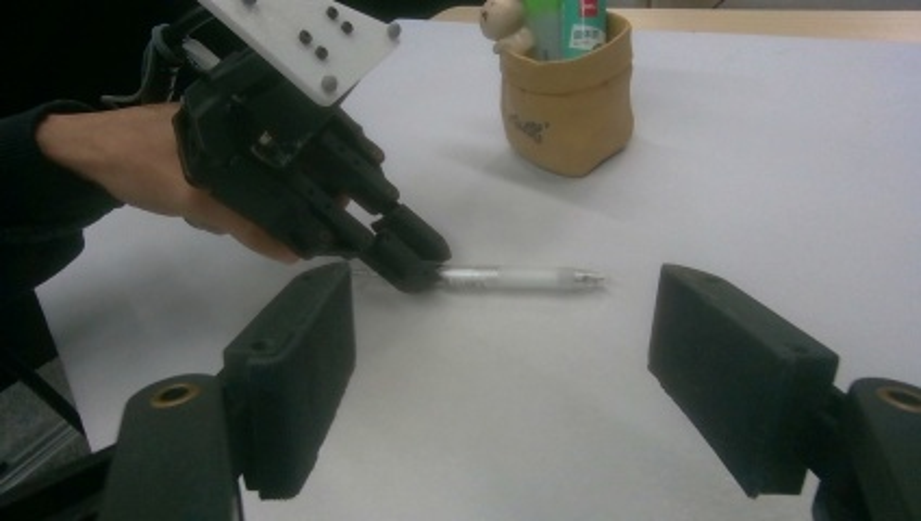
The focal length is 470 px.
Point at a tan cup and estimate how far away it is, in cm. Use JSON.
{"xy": [568, 113], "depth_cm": 26.5}
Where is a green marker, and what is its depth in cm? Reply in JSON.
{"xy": [581, 27], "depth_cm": 26.2}
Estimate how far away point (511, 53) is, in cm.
26.7
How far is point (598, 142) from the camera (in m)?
0.280
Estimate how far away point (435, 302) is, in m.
0.254
